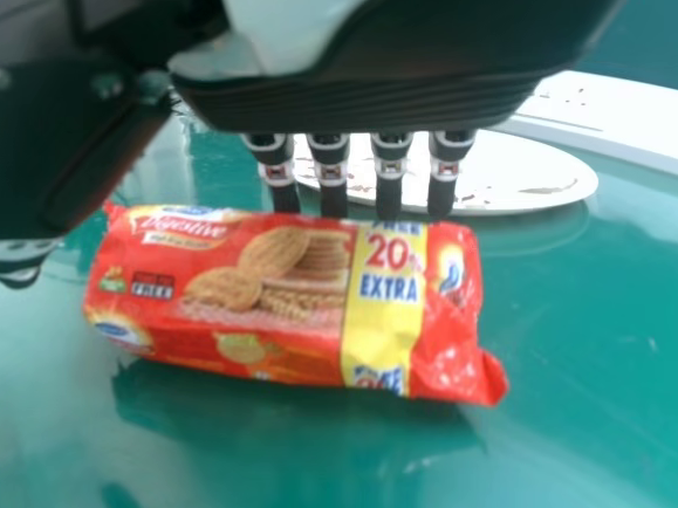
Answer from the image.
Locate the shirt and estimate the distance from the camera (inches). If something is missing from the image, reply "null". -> null
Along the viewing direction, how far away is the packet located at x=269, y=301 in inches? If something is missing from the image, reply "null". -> 5 inches from the camera.
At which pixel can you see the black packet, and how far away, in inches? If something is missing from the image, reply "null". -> null
